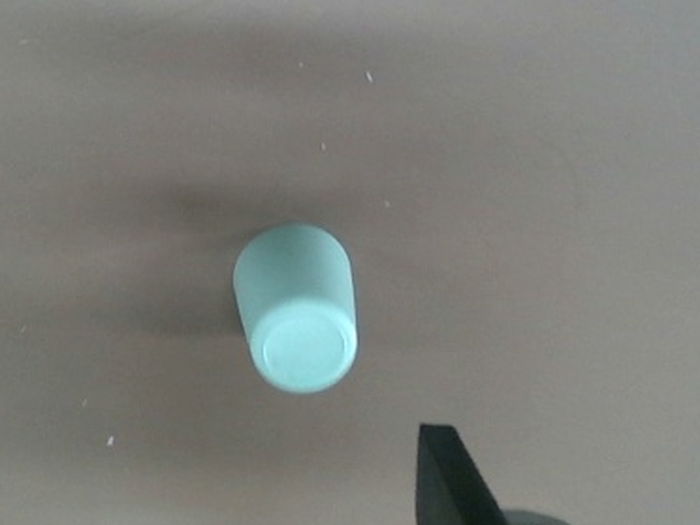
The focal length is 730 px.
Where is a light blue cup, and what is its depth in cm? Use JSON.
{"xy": [294, 281], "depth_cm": 39.2}
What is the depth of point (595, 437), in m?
0.509
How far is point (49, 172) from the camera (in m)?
0.435
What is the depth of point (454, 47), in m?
0.420
